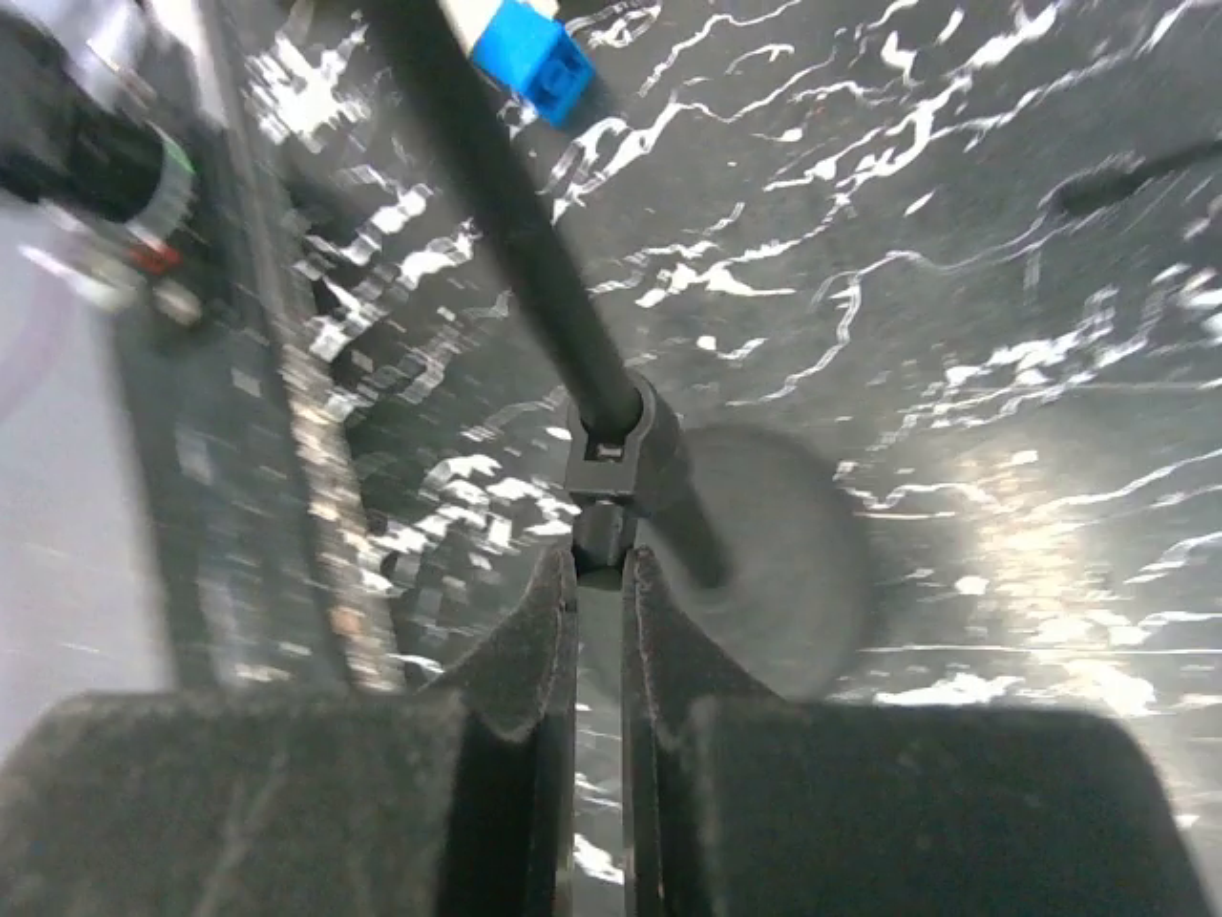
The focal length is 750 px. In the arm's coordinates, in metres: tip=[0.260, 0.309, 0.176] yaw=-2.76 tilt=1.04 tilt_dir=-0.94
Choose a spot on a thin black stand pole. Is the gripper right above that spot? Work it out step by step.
Thin black stand pole: pixel (426, 58)
Where the gripper would land: (766, 565)
Error right in the picture ≈ 0.010 m, ignoring height (the point only appears left of the landing spot because of the viewpoint)
Error up in the picture ≈ 0.059 m
Picture right, in the arm's axes = (cos(yaw), sin(yaw)) = (cos(-2.76), sin(-2.76)) = (-0.928, -0.372)
Picture up, in the arm's axes = (-sin(yaw), cos(yaw)) = (0.372, -0.928)
Move = error right * picture right + error up * picture up = 0.010 * (-0.928, -0.372) + 0.059 * (0.372, -0.928) = (0.013, -0.058) m
New position = tip + move = (0.260, 0.309) + (0.013, -0.058) = (0.273, 0.251) m
Length of the move = sqrt(0.013^2 + (-0.058)^2) = 0.059 m
Lined up (within 0.02 m)? 0.059 >= 0.02, so no
